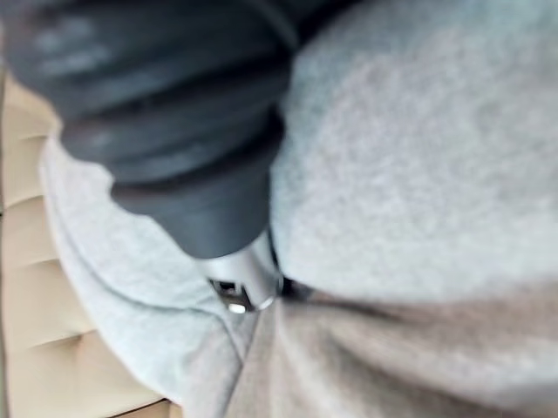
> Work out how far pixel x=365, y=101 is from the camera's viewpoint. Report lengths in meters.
0.063 m
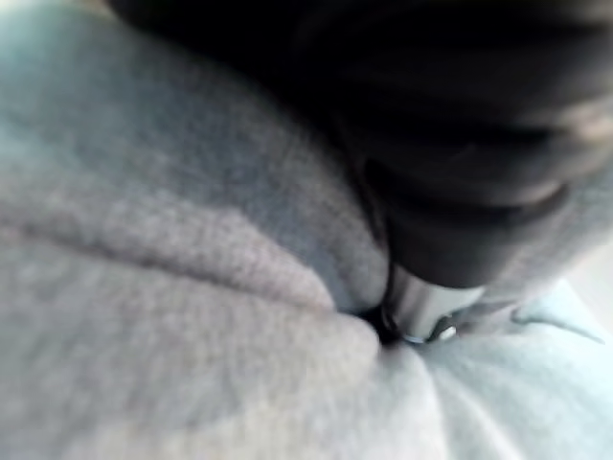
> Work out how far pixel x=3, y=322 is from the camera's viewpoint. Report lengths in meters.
0.046 m
